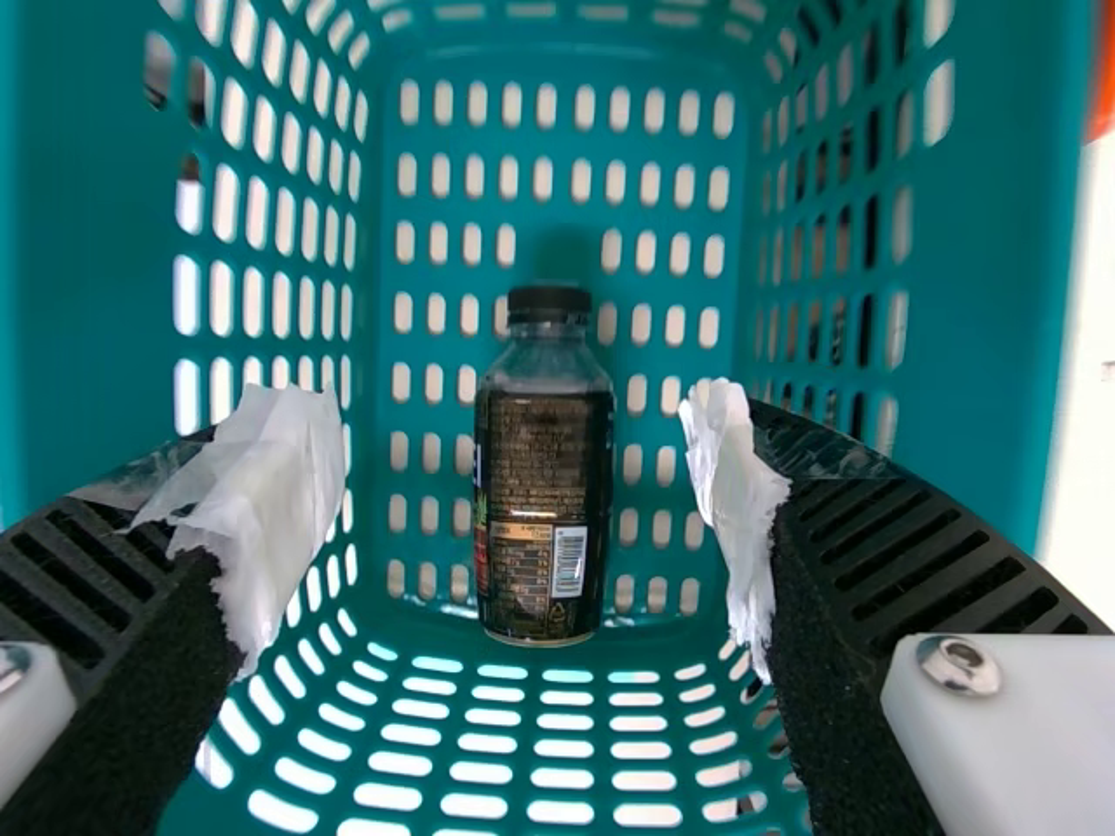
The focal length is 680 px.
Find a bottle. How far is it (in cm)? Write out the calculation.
Pixel: (544, 504)
Endpoints: (544, 286), (544, 645)
Apparent span = 645 - 286 = 359 px
Physical span ≈ 16.3 cm
Distance from the camera = focal length * physical span / apparent span = 680 * 16.3 / 359 = 30.9 cm
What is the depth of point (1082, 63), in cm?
14.7
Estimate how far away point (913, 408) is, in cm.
20.0
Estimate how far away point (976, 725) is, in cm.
6.2
